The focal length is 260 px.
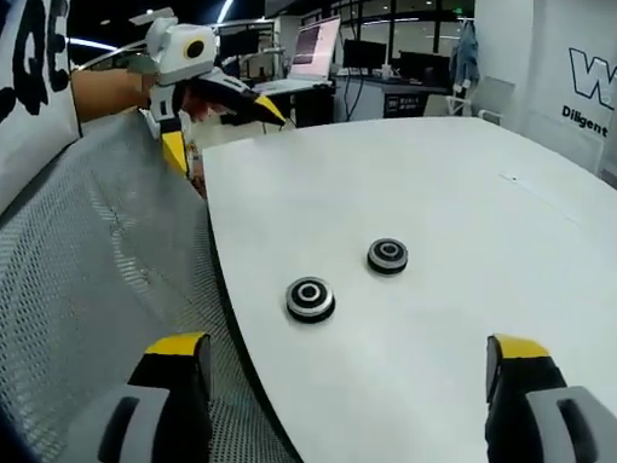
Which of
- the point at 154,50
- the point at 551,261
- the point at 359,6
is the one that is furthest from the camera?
the point at 359,6

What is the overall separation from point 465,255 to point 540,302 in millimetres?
117

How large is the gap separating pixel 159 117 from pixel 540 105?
2517 mm

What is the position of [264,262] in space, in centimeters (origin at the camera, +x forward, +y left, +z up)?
(28.2, 5.0, -3.5)

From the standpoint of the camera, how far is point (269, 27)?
3.344m

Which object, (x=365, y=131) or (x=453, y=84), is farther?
(x=453, y=84)

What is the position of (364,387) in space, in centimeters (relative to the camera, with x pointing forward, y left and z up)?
(16.7, -3.9, -12.1)

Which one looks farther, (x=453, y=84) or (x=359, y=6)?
(x=359, y=6)

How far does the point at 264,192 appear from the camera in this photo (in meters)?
0.405

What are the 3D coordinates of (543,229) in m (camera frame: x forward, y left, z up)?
(0.292, -0.387, -0.002)

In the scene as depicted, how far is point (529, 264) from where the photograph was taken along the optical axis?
242 millimetres

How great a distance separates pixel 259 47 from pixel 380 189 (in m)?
3.495

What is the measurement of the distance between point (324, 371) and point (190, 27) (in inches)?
14.41

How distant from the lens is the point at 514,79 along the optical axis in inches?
53.91

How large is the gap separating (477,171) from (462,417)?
0.500 metres

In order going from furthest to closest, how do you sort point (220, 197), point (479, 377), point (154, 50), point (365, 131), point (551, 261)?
point (365, 131)
point (220, 197)
point (551, 261)
point (154, 50)
point (479, 377)

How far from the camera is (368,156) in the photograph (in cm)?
51.5

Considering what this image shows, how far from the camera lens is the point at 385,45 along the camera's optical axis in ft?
6.662

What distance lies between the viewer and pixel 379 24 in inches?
111.98

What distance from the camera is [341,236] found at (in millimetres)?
312

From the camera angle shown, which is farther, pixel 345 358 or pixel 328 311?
pixel 328 311

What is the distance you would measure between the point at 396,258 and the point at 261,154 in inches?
15.92

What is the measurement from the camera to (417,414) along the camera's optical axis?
0.142m
